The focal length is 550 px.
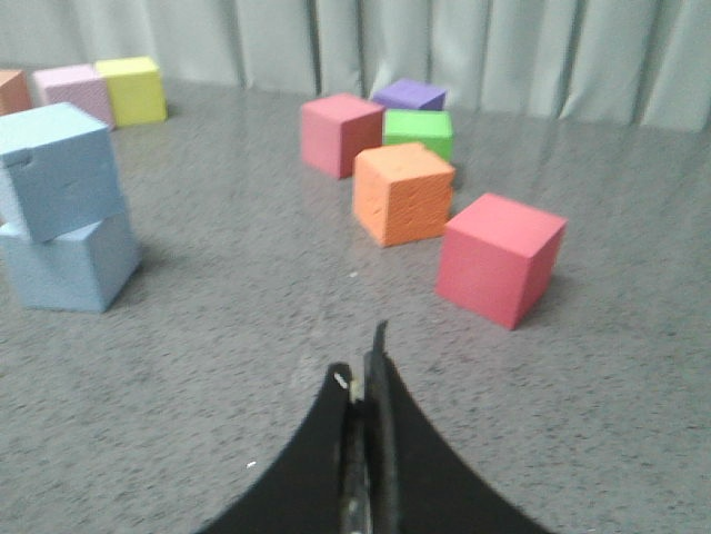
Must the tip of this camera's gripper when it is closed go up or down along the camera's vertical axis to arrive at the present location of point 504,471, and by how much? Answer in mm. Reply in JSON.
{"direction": "down", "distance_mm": 79}

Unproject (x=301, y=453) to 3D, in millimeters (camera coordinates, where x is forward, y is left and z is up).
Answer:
(79, 7, -29)

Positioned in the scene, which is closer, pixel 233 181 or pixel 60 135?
pixel 60 135

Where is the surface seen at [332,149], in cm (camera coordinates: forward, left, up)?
(54.2, 1.9, 10.3)

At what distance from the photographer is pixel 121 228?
0.387 m

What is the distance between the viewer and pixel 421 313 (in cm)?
38.4

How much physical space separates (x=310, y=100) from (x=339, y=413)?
697 mm

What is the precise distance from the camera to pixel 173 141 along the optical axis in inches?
24.32

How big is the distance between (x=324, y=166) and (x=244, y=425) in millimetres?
320

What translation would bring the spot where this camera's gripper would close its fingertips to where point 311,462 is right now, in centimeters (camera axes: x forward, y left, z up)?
(-4.0, 0.9, 0.3)

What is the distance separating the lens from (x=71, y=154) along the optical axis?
331 mm

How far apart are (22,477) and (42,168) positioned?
0.169m

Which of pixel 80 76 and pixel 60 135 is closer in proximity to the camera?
pixel 60 135

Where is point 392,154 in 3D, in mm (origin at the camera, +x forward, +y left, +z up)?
(460, -34, 84)

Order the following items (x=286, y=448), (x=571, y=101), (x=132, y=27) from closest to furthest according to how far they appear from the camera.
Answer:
(x=286, y=448), (x=571, y=101), (x=132, y=27)

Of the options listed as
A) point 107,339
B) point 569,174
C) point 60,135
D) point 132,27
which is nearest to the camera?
point 60,135

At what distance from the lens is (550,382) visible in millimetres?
334

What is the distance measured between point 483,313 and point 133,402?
230 millimetres

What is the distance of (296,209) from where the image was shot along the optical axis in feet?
1.637

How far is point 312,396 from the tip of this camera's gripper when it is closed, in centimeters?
21.0

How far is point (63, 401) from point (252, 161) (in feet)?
1.081

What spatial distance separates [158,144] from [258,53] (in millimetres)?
224

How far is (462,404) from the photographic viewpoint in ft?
1.042

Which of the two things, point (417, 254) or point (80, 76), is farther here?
point (80, 76)

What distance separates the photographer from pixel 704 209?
1.719ft

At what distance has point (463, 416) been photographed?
1.017ft

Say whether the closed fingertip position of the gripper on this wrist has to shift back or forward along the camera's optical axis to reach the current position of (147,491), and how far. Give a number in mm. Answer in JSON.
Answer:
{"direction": "forward", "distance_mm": 152}
